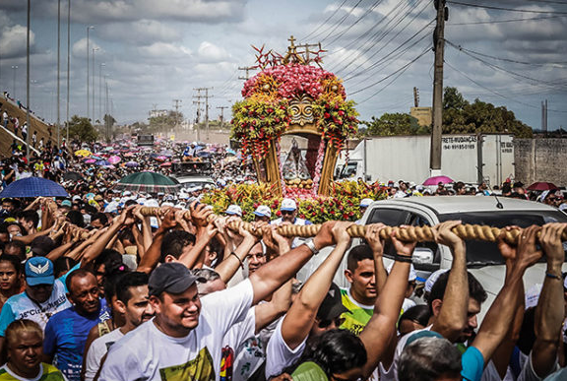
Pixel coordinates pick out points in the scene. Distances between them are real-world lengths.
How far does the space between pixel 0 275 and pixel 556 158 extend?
29.5 meters

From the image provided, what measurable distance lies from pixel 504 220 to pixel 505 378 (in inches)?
134

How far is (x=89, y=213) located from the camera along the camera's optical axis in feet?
39.6

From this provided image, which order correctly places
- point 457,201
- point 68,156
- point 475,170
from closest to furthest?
point 457,201 → point 475,170 → point 68,156

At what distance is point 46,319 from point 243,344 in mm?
2093

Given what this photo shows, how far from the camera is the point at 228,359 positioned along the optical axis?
11.5 ft

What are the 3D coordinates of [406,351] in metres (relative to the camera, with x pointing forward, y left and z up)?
(2.66, -0.55, -0.73)

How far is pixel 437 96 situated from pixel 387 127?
35.2 metres

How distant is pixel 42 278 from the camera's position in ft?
16.2

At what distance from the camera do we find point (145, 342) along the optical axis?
3009 mm

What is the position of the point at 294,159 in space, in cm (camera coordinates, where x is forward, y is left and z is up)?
(1709, -32, 88)

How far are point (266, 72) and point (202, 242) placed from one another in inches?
479

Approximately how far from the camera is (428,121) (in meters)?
66.0

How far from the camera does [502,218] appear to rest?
6407 millimetres

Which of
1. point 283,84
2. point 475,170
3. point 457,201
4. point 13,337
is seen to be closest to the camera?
point 13,337

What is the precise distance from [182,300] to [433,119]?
19.7m

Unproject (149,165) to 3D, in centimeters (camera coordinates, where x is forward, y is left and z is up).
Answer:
(4742, 1075, 197)

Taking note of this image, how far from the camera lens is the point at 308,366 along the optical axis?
2.51 m

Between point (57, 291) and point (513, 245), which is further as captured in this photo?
point (57, 291)

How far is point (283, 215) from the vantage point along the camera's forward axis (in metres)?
10.1

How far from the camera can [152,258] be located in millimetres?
5263

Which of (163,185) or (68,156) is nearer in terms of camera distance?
(163,185)

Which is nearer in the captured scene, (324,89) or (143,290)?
(143,290)
